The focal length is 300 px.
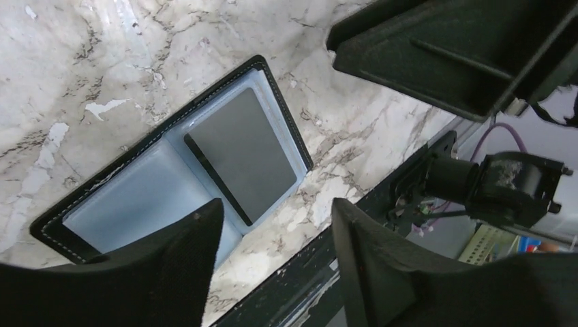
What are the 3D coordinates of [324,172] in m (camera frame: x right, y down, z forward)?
(0.030, 0.005, 0.281)

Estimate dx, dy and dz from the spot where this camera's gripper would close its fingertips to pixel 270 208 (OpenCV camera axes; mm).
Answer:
(-9, 13, 79)

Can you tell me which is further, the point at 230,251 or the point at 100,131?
the point at 230,251

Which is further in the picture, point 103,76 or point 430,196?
point 430,196

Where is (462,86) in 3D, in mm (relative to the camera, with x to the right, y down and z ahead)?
(87, -41, 150)

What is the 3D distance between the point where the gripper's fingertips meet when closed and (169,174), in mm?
68

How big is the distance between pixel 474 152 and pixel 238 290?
56.4 cm

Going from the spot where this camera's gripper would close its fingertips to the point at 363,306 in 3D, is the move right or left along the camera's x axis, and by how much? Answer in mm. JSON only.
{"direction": "right", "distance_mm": 29}

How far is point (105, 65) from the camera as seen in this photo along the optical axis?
0.468 feet

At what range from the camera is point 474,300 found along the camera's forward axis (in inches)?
1.67

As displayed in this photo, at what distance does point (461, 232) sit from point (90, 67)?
756mm

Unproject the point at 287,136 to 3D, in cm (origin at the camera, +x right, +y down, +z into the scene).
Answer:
(-0.3, -2.3, 22.3)

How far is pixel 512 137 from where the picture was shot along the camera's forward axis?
603mm

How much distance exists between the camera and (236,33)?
186mm

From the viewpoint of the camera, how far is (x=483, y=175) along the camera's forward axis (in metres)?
0.369

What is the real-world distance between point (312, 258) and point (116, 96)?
22.7cm

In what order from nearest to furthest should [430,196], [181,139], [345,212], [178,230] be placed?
[178,230]
[345,212]
[181,139]
[430,196]

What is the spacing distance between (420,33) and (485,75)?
42mm

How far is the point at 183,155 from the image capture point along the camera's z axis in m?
0.173

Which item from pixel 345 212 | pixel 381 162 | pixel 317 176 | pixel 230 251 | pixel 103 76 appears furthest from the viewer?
pixel 381 162

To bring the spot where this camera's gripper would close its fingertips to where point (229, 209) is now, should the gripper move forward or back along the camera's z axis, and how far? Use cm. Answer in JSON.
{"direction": "forward", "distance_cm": 5.3}

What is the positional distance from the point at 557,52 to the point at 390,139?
22.1 cm

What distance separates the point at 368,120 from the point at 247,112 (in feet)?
0.525

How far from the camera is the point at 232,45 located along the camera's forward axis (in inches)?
7.32

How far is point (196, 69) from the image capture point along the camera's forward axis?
174mm

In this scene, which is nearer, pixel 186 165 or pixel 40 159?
pixel 40 159

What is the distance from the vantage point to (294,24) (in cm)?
21.6
